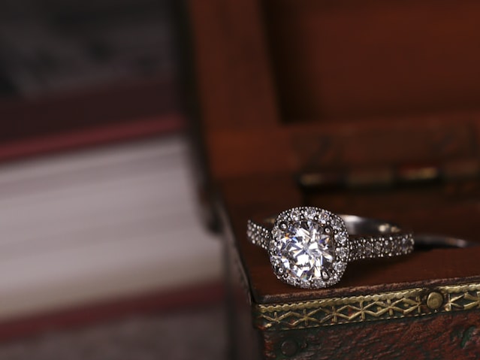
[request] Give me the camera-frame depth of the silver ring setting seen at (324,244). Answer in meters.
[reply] About 0.182 m.
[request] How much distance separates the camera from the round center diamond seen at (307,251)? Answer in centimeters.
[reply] About 18.1 cm.
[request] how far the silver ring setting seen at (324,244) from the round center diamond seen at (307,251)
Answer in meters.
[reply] About 0.002 m.
